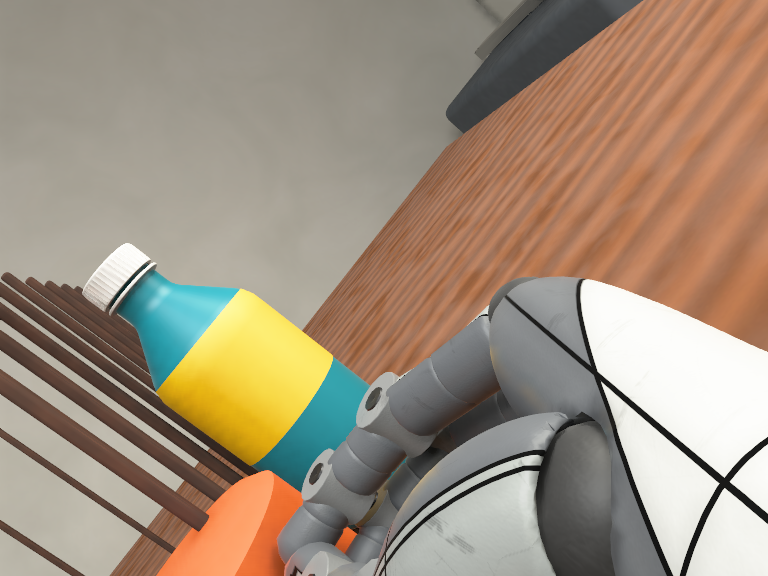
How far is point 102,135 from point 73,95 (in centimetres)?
14.7

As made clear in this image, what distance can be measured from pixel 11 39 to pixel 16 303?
6.651 feet

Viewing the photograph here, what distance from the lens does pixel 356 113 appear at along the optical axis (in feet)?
7.34

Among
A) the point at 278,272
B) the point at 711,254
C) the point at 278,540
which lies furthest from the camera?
the point at 278,272

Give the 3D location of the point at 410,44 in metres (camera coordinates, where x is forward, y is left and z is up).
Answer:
(2.294, -0.094, 0.859)

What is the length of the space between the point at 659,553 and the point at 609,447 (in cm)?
1.6

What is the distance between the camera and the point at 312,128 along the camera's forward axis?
219.7 centimetres

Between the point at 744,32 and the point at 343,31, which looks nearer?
the point at 744,32

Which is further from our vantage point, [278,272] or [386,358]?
[278,272]

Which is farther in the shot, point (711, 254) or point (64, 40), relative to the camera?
point (64, 40)

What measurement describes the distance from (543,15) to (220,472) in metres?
1.51

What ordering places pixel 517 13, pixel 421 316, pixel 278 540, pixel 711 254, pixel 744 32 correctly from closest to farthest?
pixel 278 540
pixel 711 254
pixel 744 32
pixel 421 316
pixel 517 13

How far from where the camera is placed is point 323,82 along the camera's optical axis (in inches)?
87.10

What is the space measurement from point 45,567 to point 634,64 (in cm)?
213.9

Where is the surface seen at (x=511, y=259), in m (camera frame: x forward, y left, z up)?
(0.423, -0.083, 0.019)

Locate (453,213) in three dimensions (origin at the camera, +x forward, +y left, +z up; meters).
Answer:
(0.693, -0.074, 0.079)

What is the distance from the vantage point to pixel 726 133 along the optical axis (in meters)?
0.29

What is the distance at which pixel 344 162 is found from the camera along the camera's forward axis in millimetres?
2219

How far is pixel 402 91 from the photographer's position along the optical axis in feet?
7.48

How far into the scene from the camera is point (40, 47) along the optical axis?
6.564 feet

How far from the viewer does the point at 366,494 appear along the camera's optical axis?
0.17 m

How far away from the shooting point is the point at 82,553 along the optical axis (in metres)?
1.97

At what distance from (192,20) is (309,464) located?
83.56 inches
